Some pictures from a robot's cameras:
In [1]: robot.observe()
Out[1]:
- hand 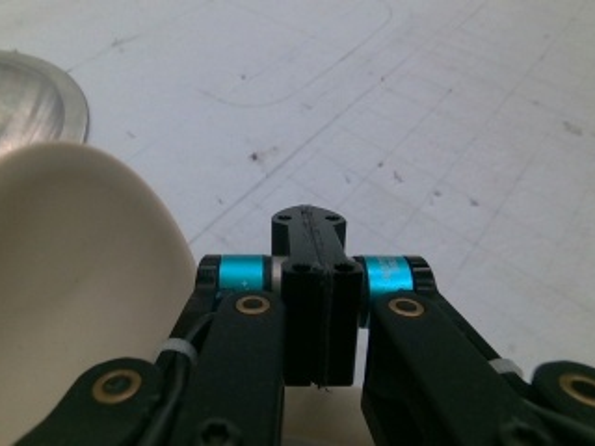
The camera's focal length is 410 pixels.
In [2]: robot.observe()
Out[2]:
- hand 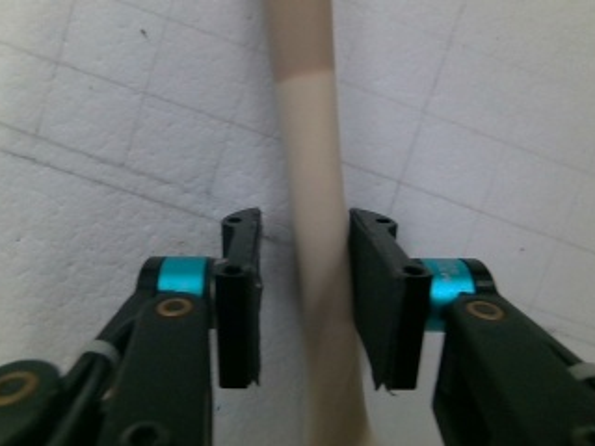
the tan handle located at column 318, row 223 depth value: 9.1 cm
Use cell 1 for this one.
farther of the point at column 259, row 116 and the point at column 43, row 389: the point at column 259, row 116
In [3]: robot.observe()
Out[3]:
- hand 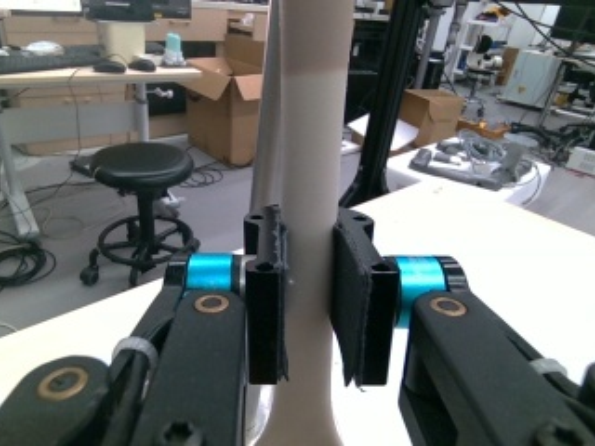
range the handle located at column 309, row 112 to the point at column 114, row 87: 210.7 cm
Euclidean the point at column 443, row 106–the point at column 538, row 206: 88.6 cm
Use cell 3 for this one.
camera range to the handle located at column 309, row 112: 9.0 cm
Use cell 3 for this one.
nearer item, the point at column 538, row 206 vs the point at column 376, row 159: the point at column 376, row 159
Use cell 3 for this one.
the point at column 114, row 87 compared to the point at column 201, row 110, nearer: the point at column 114, row 87
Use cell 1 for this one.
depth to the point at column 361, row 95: 20.1 cm
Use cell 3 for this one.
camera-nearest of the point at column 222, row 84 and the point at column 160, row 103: the point at column 222, row 84
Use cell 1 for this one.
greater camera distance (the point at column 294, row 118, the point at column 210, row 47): the point at column 210, row 47
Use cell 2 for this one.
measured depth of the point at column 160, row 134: 10.4 cm
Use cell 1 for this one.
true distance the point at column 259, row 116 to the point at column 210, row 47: 6.5 cm
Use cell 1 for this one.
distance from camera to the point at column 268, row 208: 15.5 cm
